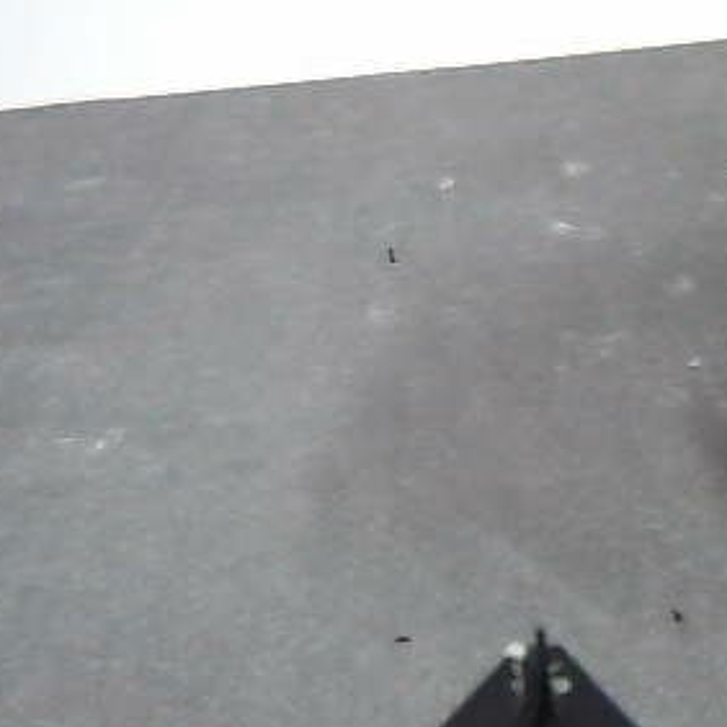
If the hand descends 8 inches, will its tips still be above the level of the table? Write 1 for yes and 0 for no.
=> 0
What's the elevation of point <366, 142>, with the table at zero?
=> ~0.0 inches
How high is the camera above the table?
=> ~8.2 inches
